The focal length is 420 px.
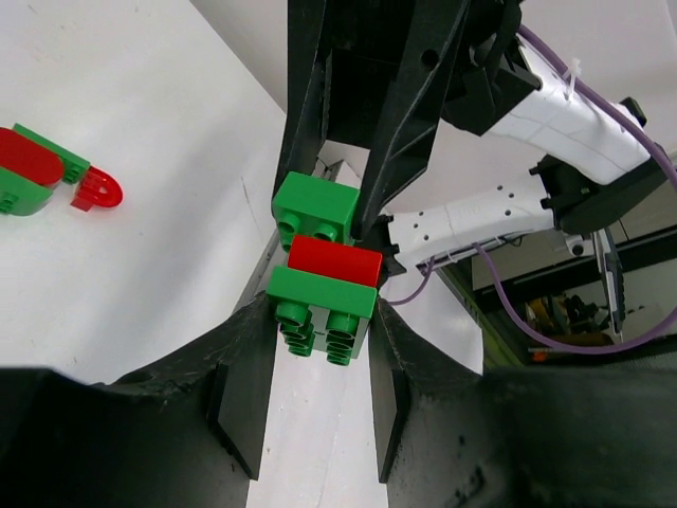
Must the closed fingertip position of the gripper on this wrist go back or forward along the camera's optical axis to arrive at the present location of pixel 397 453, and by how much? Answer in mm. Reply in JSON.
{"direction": "back", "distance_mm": 71}

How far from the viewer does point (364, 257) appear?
145 mm

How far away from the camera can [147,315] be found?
0.418 metres

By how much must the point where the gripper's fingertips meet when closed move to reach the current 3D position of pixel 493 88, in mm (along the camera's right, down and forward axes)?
(116, -137, 143)

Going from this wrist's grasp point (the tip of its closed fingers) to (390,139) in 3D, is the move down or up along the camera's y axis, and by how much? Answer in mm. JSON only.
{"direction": "up", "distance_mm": 67}

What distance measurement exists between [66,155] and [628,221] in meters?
3.613

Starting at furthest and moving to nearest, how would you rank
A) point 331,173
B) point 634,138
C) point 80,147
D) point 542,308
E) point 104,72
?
point 542,308, point 331,173, point 104,72, point 80,147, point 634,138

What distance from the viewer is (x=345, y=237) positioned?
17.2cm

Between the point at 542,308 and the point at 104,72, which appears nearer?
the point at 104,72

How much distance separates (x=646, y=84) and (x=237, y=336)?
2.565 feet

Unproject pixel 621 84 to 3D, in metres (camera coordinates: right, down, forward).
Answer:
(0.441, -0.270, 0.640)

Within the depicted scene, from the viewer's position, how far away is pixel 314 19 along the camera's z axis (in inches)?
7.12

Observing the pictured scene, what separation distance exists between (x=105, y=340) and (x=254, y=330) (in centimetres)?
33.4

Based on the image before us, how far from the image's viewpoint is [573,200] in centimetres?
45.4

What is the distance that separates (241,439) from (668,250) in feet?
12.421

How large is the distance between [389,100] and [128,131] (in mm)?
411

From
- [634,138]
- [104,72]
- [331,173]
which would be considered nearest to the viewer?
[634,138]

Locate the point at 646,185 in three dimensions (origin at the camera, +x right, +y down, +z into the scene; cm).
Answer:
(30.8, -7.2, 41.0)

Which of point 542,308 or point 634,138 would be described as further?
point 542,308

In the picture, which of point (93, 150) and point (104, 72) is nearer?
point (93, 150)

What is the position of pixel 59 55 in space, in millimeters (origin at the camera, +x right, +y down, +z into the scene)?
(-303, -220, 447)

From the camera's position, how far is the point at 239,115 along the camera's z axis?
2.135 ft

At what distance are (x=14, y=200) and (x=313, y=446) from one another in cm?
41.3

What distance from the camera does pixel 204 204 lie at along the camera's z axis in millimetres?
531

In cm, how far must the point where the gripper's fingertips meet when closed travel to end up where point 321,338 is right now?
1.3

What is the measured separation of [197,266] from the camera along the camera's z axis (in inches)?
19.22

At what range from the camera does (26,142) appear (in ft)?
1.167
